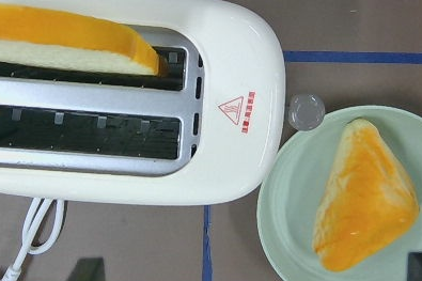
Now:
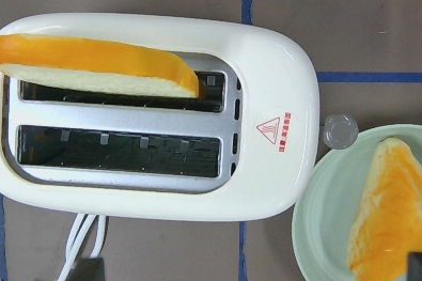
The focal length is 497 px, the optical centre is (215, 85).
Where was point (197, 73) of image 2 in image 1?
[155, 48]
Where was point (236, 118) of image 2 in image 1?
[197, 96]
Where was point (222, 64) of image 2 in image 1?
[183, 39]
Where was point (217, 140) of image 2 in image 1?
[177, 120]
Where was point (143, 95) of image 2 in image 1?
[99, 72]
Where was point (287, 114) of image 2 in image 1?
[251, 94]
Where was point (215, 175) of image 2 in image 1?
[174, 157]
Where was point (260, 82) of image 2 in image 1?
[223, 59]
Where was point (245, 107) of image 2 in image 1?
[206, 85]
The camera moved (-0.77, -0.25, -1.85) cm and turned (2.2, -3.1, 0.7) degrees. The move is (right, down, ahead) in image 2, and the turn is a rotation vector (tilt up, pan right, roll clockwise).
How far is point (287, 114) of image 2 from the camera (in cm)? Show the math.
In image 1: (251, 94)
Lens distortion: small
With the camera's turn undone = (251, 94) rotated by (-2.2, 3.1, -0.7) degrees = (278, 113)
Disparity in x = 278 − 287 = -9 px, too small to triangulate
Depth by eye ≈ 30.9 cm
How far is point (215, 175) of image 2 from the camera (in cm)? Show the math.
In image 1: (174, 157)
Lens distortion: small
With the camera's turn undone = (174, 157) rotated by (-2.2, 3.1, -0.7) degrees = (202, 177)
Disparity in x = 202 − 215 = -13 px
Pixels from centre = 202 − 215 = -13 px
Depth = (focal length × move right − pixels from centre × move ahead) ÷ disparity = (497 × (-0.77) − (-13) × (-1.85)) ÷ (-13) = (-382.69 − 24.05) ÷ (-13) = -406.74 ÷ (-13) = 31.3 cm
